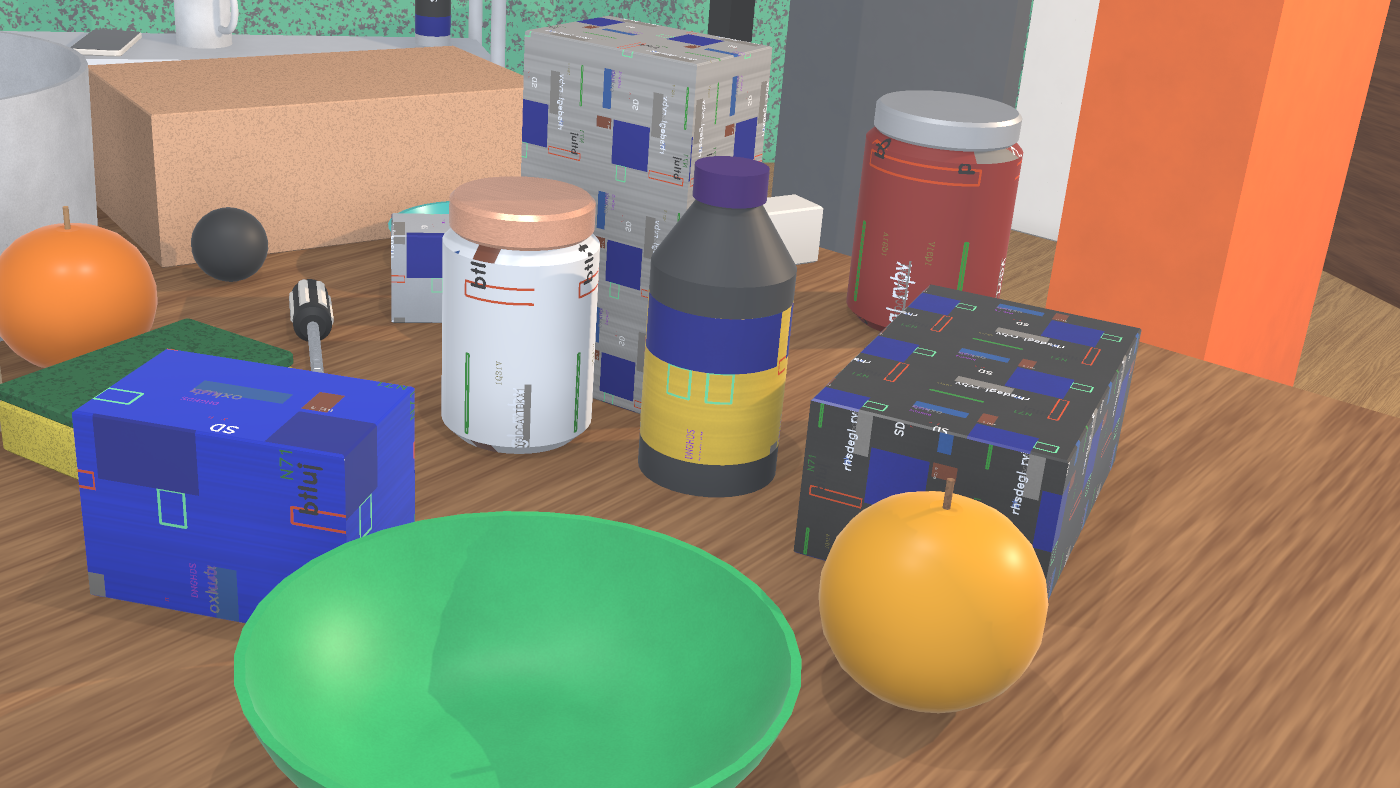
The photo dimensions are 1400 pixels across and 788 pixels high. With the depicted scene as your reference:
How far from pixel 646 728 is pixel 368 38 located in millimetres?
1957

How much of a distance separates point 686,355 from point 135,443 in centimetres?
21.3

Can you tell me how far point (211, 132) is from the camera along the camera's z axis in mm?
813

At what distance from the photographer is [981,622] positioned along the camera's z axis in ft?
1.508

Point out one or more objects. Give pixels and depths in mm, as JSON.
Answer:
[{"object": "screwdriver", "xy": [311, 317], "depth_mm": 735}, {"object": "ball", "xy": [229, 244], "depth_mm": 790}]

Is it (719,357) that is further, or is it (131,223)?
(131,223)

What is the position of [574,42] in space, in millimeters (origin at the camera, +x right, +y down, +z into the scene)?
(-54, -152, 651)

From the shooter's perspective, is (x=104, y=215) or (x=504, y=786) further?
(x=104, y=215)

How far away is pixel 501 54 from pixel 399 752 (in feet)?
5.943

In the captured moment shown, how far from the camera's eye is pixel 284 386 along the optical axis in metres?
0.524

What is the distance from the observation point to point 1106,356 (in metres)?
0.624

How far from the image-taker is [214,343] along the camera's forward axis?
66.0 centimetres

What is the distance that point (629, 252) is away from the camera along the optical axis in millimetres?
670

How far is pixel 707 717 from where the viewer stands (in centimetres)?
46.1

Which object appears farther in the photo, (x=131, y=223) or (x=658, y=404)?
(x=131, y=223)

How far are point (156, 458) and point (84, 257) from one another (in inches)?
8.13

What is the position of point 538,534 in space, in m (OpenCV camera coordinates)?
(-0.054, 0.047, 0.507)

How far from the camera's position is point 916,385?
0.580 meters
